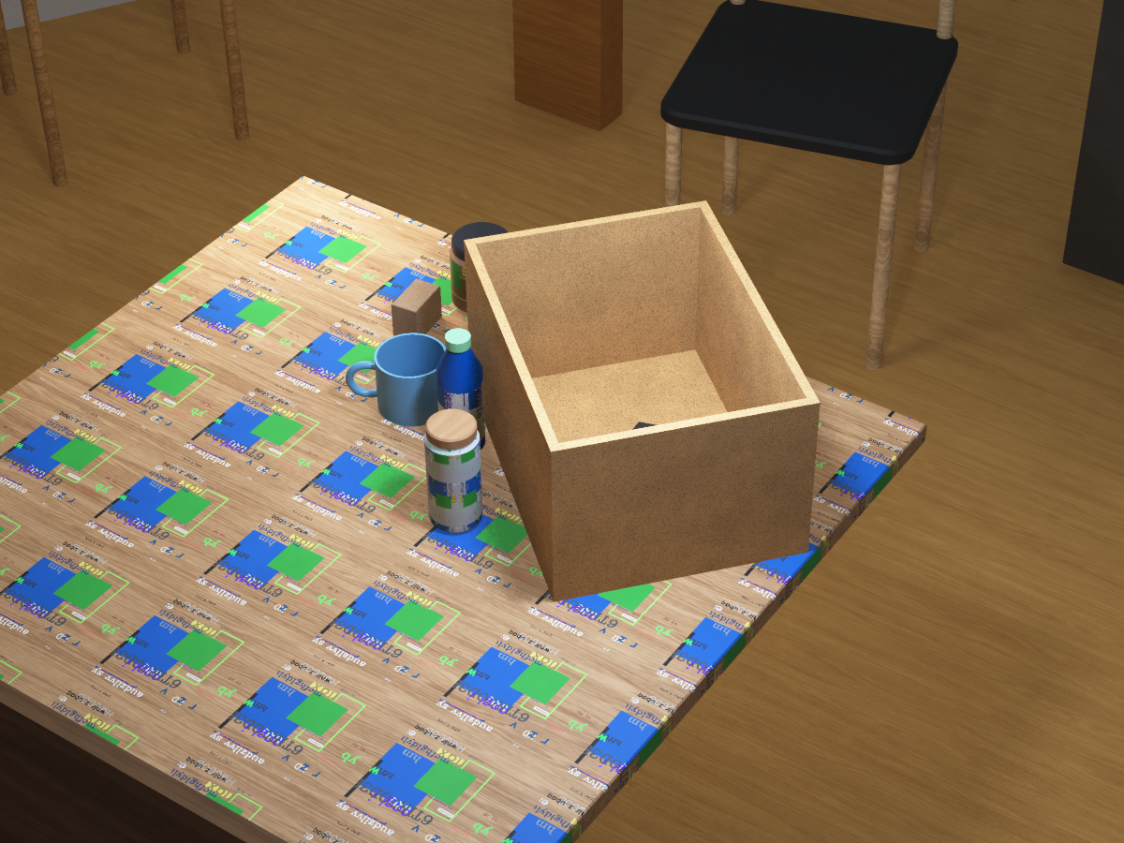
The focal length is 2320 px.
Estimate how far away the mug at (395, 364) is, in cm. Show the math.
Physical span ≈ 10.8 cm
Endpoints: (388, 420), (399, 334)
Apparent span = sqrt((399 - 388)^2 + (420 - 334)^2) = 87 px
Depth = focal length * physical span / apparent span = 2320 * 10.8 / 87 = 288.0 cm
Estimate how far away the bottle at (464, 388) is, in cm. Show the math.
Physical span ≈ 5.3 cm
Endpoints: (438, 390), (483, 388)
Apparent span = sqrt((483 - 438)^2 + (390 - 388)^2) = 45 px
Depth = focal length * physical span / apparent span = 2320 * 5.3 / 45 = 273.2 cm
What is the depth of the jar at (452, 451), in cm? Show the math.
Physical span ≈ 14.8 cm
Endpoints: (450, 408), (456, 532)
Apparent span = sqrt((456 - 450)^2 + (532 - 408)^2) = 124 px
Depth = focal length * physical span / apparent span = 2320 * 14.8 / 124 = 276.9 cm
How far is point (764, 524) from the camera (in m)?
2.587
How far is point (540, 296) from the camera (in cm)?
280.1
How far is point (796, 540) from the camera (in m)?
2.617
